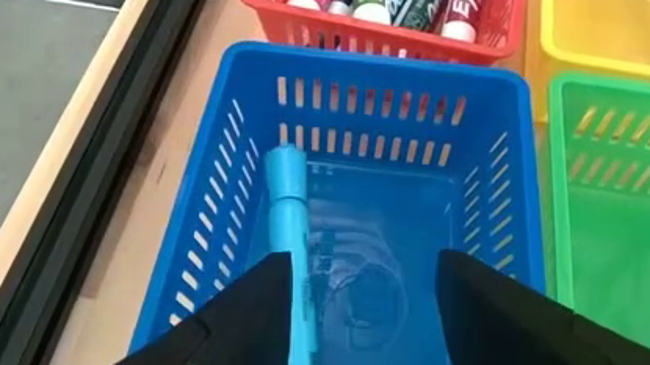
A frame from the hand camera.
camera-to-spot at (130, 107) minus camera-to-spot at (525, 129)? -> The spot at (130, 107) sits 5.1 centimetres further back.
camera-to-spot at (237, 96) minus camera-to-spot at (254, 325)? -> The spot at (237, 96) sits 12.1 centimetres further back.
camera-to-spot at (556, 86) minus camera-to-spot at (279, 285)? -> The spot at (556, 86) sits 9.6 centimetres further back.
How far does the spot at (237, 96) sit from the spot at (556, 86)? -> I'd say 11.7 centimetres.
How far away from the viewer does the spot at (185, 357) sit? -> Roughly 6.1 centimetres from the viewpoint.
How far is the spot at (185, 357) located from the spot at (254, 325)? -> Straight line: 1.2 centimetres.
Quick check: how far is the spot at (525, 129) from the spot at (130, 107)? -> Straight line: 16.5 centimetres.
